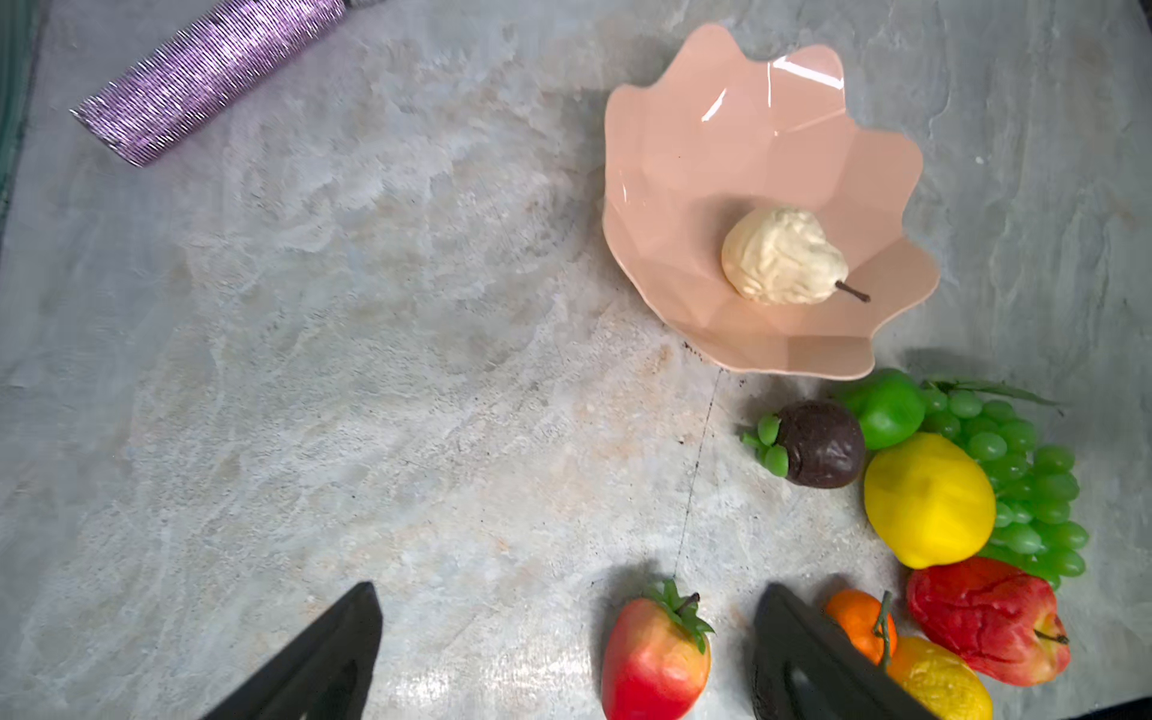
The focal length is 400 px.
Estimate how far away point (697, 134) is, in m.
0.327
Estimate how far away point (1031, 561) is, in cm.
29.6
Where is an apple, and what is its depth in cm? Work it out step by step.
Position in the image: (981, 608)
Edge pixels: (970, 665), (1013, 566)
Apparent span = √((1013 − 970)² + (665 − 566)²) = 108 px
Real span ≈ 6.6 cm
Depth = focal length × real span / apparent span = 400 × 6.6 / 108 = 24.4 cm
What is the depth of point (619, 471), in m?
0.293
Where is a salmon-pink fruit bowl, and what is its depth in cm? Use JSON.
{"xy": [741, 136], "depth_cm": 33.4}
